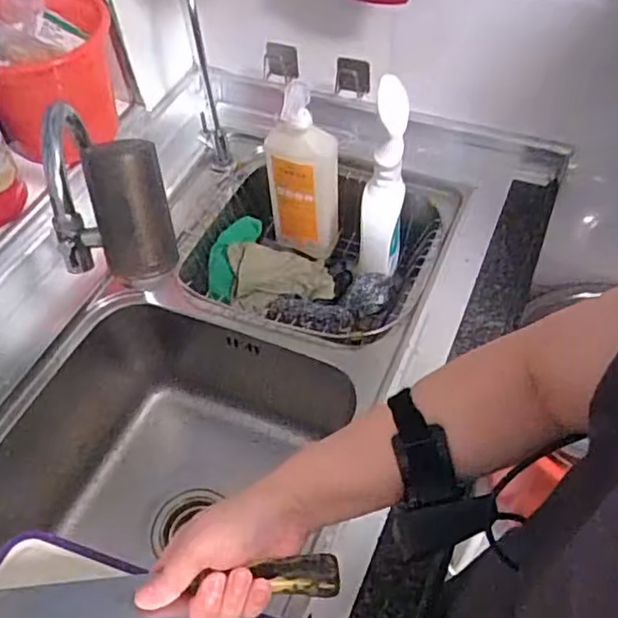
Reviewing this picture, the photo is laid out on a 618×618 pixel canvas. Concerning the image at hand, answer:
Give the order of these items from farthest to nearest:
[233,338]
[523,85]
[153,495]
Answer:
[153,495] > [233,338] > [523,85]

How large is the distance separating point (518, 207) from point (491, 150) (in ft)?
0.25

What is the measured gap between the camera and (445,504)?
415 millimetres

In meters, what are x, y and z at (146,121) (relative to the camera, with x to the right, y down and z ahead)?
(-0.216, -0.250, 0.871)

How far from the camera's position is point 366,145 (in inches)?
34.89

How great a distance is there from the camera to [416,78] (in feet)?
2.49

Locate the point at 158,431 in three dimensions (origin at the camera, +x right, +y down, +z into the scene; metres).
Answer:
(-0.204, 0.168, 0.869)

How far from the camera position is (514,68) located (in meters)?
0.68

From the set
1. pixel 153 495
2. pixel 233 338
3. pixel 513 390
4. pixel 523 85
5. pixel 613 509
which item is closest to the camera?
pixel 613 509

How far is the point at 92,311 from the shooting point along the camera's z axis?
751 mm

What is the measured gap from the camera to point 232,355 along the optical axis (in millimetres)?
781

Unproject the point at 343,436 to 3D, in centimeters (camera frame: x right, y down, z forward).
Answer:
(2.5, 8.9, 43.8)

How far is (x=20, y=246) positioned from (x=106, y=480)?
316 millimetres

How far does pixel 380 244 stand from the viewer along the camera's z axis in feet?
2.63

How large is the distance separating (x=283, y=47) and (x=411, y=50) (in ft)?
0.53

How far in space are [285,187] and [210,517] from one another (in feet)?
1.54

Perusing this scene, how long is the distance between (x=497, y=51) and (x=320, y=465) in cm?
48.2

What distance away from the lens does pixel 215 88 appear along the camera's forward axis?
0.92 m

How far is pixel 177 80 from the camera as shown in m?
0.90

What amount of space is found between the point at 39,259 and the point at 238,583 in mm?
515

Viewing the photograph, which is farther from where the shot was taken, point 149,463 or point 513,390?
point 149,463

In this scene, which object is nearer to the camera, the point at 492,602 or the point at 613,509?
the point at 613,509

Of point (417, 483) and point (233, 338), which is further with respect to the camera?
point (233, 338)
